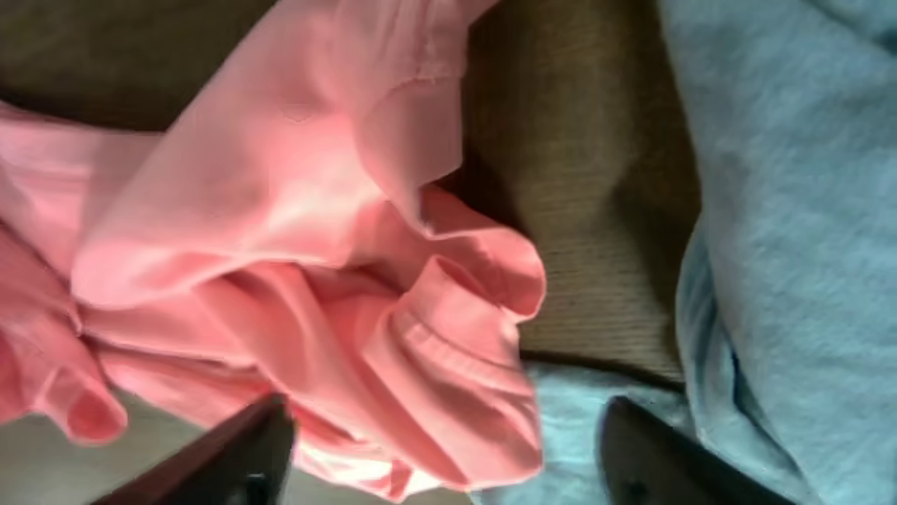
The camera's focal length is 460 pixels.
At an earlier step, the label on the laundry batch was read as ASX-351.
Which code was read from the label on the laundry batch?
ASX-351
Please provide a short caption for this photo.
Crumpled pink and grey-blue garments on a brown surface
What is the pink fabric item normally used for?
Being worn as clothing
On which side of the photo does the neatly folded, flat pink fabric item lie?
The pink fabric item on the left is crumpled rather than neatly folded and flat.
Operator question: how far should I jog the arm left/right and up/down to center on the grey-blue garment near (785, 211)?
Right: 5.8 cm, up: 4.6 cm.
